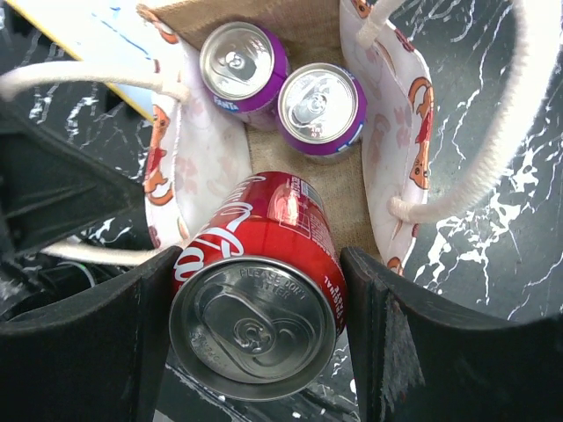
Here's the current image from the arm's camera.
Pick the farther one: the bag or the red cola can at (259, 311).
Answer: the bag
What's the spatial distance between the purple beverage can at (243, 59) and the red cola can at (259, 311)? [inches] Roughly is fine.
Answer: Around 8 in, point to point.
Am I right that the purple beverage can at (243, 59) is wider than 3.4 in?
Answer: no
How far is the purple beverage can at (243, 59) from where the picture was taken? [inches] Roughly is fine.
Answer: 9 in from the camera.
